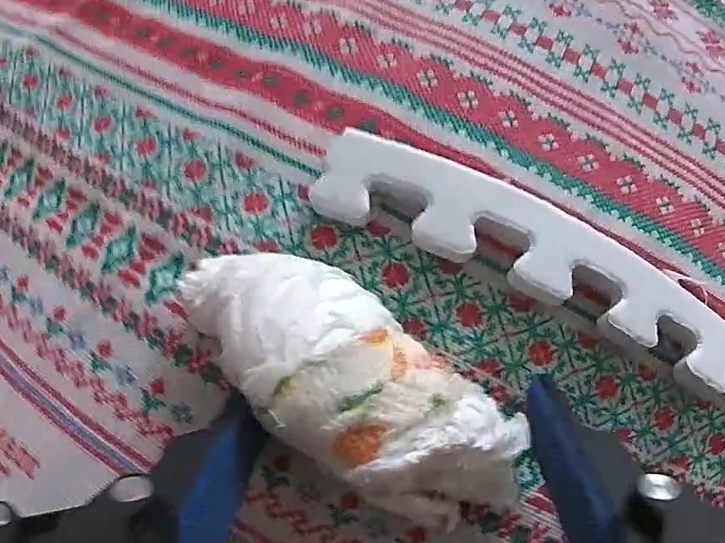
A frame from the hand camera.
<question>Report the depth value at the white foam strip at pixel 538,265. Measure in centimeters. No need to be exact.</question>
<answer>13 centimeters</answer>
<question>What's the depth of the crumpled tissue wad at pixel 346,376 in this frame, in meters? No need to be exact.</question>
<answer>0.09 meters</answer>
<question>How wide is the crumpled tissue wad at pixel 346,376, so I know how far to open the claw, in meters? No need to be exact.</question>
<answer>0.03 meters</answer>
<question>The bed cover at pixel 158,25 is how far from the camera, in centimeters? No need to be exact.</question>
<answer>16 centimeters</answer>
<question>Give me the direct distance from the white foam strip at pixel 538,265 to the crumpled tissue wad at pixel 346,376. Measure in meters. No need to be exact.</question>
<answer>0.06 meters</answer>
